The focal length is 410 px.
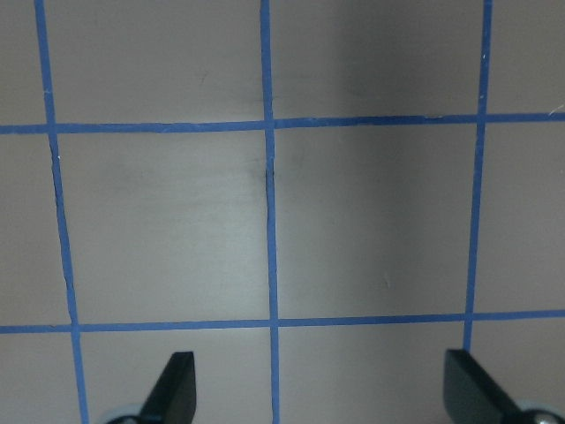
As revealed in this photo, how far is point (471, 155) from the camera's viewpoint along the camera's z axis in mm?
470

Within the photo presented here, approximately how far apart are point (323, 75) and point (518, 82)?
220mm

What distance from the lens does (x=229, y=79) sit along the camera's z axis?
44.9 centimetres

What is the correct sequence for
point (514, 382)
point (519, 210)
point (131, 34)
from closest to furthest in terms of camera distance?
point (131, 34) < point (519, 210) < point (514, 382)

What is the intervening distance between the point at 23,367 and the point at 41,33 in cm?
39.6

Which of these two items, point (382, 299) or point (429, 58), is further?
point (382, 299)

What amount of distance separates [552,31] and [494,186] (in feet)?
0.590

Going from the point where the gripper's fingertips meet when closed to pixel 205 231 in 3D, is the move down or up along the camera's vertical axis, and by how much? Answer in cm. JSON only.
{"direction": "up", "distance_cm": 3.4}

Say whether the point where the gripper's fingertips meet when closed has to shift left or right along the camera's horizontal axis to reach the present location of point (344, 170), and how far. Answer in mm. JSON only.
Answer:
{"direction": "right", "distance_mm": 55}

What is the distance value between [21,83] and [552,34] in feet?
1.924

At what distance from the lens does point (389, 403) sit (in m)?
0.524

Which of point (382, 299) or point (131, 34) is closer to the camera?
point (131, 34)

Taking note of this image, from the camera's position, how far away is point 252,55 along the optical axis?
445 mm

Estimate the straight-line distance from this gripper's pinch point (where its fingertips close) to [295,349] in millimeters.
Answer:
365

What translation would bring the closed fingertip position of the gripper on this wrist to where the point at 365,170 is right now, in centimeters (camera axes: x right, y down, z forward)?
(7.9, -10.5, 31.0)

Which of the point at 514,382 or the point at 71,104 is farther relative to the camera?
the point at 514,382

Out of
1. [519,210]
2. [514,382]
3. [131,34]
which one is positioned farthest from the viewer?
[514,382]

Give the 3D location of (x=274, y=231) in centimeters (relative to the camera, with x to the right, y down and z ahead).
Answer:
(-1.4, 2.4, 48.1)

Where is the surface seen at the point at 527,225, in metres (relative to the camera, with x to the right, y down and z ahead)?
(0.288, 0.017, 0.486)

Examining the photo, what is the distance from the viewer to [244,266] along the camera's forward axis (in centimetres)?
48.7

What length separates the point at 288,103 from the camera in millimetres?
455

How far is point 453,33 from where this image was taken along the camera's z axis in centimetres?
44.6

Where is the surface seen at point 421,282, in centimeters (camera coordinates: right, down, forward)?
(16.4, 8.6, 49.6)

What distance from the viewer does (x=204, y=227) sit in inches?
18.81

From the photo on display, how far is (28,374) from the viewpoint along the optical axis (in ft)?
1.659

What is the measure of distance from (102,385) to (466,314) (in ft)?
1.514

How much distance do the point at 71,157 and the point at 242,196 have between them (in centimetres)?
19.6
